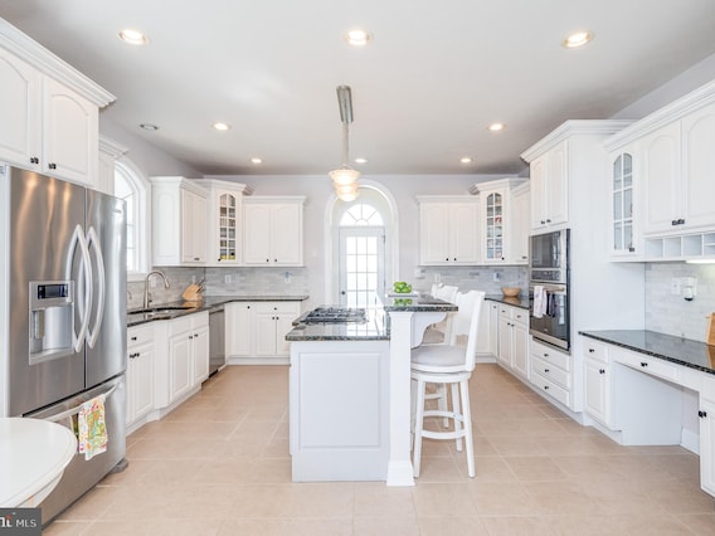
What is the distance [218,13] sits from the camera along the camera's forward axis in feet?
7.41

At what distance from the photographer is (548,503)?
7.30 feet

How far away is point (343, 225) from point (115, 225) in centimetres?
469

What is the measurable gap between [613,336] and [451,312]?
1.29 m

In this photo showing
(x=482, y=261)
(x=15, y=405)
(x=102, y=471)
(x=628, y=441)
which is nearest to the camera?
(x=15, y=405)

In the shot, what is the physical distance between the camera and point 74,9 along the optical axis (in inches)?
87.4

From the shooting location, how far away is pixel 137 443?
305 centimetres

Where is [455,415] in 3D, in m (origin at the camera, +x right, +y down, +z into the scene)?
(0.66, 0.99, 2.69)

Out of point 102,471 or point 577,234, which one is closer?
point 102,471

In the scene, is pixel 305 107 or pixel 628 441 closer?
pixel 628 441

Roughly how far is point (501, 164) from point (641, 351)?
3.60 m

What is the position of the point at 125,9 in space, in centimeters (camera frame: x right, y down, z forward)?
(-129, -144, 222)

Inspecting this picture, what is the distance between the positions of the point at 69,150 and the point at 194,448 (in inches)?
85.5

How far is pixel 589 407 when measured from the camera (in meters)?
3.22

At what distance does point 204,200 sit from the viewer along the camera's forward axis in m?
5.26

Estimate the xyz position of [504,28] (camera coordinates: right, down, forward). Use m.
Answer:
(0.88, -1.44, 2.40)

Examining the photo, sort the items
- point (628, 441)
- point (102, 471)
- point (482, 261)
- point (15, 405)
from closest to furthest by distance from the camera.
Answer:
point (15, 405)
point (102, 471)
point (628, 441)
point (482, 261)

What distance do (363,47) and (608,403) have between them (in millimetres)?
3074

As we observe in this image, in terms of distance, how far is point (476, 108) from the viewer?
3.61 meters

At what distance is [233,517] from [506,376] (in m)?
3.71

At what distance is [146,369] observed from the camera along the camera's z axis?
3360 millimetres

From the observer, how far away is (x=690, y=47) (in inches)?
103

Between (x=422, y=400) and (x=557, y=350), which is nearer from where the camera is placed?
(x=422, y=400)
